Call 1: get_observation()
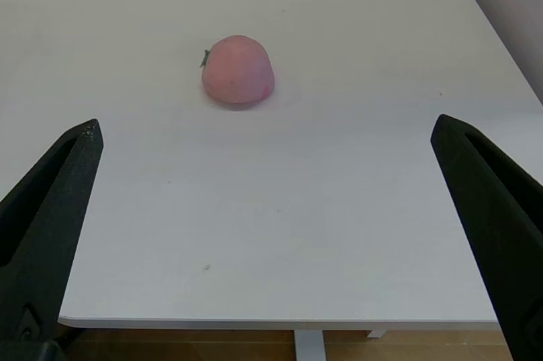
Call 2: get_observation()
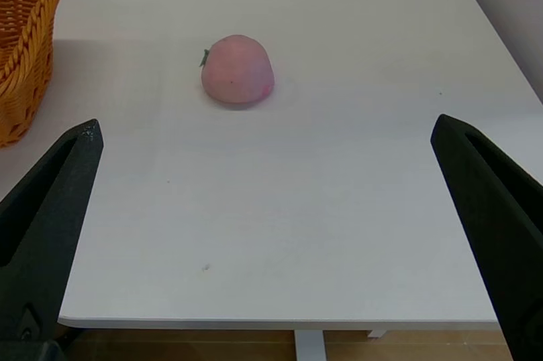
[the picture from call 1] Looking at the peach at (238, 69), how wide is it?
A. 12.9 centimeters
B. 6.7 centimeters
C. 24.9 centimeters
B
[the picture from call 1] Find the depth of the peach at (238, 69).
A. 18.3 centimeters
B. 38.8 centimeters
B
